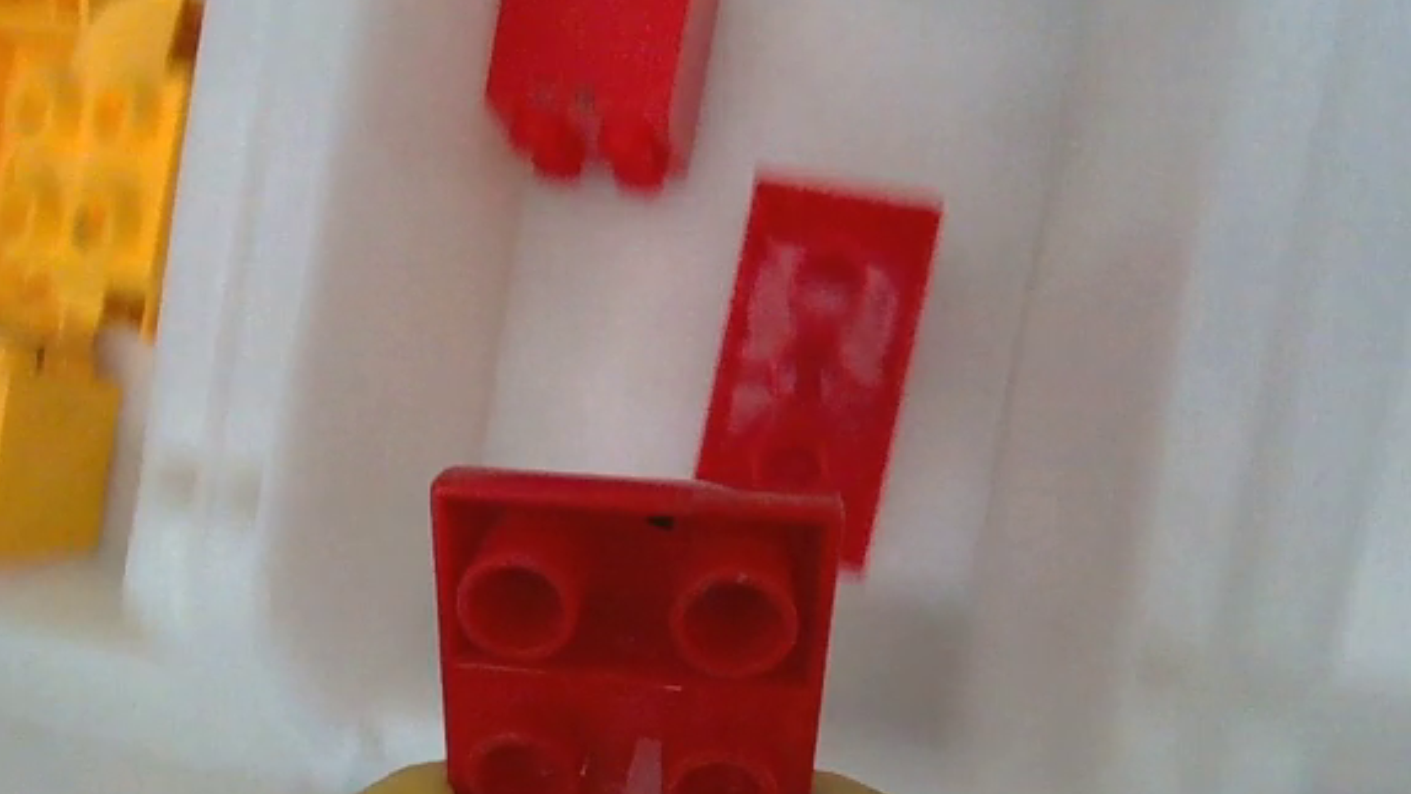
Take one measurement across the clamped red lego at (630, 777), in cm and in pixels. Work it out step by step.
Real size ~ 3.2 cm
Endpoints: (452, 769), (810, 787)
Size in pixels = sqrt((810 - 452)**2 + (787 - 769)**2) = 358 px
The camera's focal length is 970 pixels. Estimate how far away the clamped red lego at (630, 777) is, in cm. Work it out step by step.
Depth = focal length * real size / size in pixels = 970 * 3.2 / 358 = 8.7 cm
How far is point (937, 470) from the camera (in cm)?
18.0
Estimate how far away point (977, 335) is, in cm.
17.8
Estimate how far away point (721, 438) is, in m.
0.162
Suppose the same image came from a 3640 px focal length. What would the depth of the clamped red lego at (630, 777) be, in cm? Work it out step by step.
Depth = focal length * real size / size in pixels = 3640 * 3.2 / 358 = 32.5 cm
